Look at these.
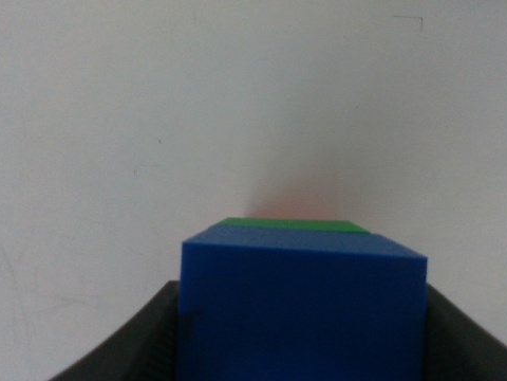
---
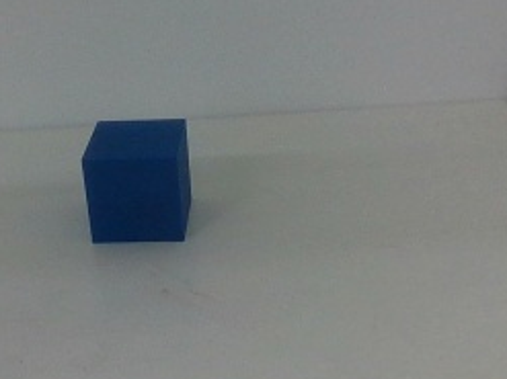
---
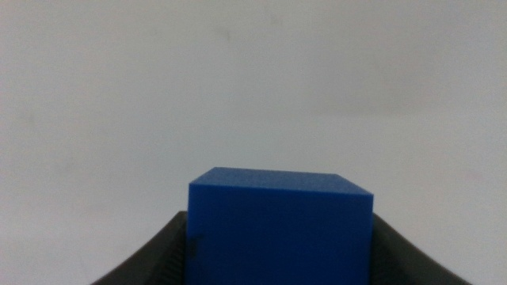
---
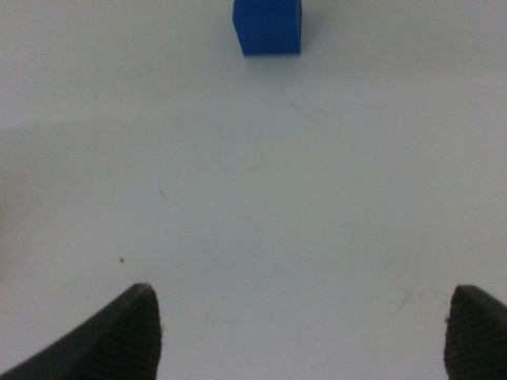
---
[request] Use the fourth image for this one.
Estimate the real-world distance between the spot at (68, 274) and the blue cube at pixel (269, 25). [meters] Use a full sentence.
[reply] The straight-line distance between the spot at (68, 274) and the blue cube at pixel (269, 25) is 0.250 metres.
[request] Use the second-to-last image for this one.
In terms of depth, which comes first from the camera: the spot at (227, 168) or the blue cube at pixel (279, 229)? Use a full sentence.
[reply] Between the blue cube at pixel (279, 229) and the spot at (227, 168), the nearer to the camera turns out to be the blue cube at pixel (279, 229).
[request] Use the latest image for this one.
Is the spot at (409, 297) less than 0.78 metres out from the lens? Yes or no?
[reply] Yes
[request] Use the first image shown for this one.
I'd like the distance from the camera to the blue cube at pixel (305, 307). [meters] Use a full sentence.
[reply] The blue cube at pixel (305, 307) sits 0.101 metres from the camera.
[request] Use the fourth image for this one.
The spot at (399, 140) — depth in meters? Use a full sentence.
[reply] The spot at (399, 140) appears at a camera distance of 0.371 metres.
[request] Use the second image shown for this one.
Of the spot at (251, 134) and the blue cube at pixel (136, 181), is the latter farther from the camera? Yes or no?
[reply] No
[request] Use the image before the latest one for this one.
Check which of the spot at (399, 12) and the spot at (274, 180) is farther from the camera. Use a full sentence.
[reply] Of the spot at (399, 12) and the spot at (274, 180), the more distant from the viewpoint is the spot at (399, 12).
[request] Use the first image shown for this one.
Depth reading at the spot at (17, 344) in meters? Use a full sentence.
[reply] From the lens, the spot at (17, 344) is about 0.239 metres away.
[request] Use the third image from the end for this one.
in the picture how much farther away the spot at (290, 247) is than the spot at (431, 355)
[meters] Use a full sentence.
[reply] From the viewpoint, the spot at (290, 247) is farther than the spot at (431, 355) by approximately 0.089 metres.
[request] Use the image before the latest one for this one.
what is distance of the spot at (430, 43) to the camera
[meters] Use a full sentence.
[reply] The camera depth at the spot at (430, 43) is 0.221 metres.
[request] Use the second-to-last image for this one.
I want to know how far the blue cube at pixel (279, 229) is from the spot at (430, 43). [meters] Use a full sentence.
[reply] From the blue cube at pixel (279, 229) to the spot at (430, 43) it is 0.181 metres.
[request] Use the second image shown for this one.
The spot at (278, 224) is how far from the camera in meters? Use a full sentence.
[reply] The camera is separated from the spot at (278, 224) by 0.509 metres.
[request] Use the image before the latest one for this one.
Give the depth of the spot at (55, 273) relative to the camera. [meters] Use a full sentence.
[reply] The spot at (55, 273) has a depth from the camera of 0.227 metres.
